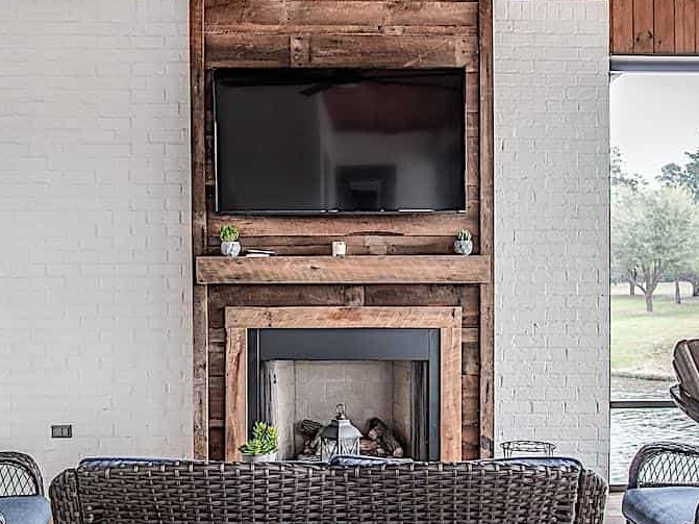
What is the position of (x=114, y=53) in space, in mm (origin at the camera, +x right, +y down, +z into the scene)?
(-1251, -1106, 5294)

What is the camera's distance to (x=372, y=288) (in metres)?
5.17

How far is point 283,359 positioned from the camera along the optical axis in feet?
16.9

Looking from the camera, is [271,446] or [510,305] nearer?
[271,446]

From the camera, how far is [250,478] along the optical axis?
243 centimetres

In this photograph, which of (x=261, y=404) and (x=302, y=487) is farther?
(x=261, y=404)

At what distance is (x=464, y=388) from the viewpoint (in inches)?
204

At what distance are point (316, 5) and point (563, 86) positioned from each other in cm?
141

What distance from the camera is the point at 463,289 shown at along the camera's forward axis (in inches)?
204

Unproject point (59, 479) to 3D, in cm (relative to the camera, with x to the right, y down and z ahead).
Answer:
(-76, 57, 258)

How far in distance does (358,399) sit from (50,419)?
1.64 meters

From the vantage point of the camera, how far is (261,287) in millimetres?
5136

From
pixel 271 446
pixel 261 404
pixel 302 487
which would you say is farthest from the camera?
pixel 261 404

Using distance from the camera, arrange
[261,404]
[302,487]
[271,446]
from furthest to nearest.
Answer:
[261,404] → [271,446] → [302,487]

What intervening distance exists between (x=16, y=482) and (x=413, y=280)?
7.44 feet

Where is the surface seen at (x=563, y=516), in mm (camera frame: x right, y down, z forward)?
(540, 643, 2516)

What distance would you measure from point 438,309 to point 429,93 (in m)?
1.12

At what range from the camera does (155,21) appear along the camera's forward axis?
531 cm

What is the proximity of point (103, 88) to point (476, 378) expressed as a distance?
8.19ft

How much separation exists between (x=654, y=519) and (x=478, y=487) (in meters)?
1.39

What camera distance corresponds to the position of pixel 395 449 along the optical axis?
17.1 feet

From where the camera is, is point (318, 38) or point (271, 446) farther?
point (318, 38)

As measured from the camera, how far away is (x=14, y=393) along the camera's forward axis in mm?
5241
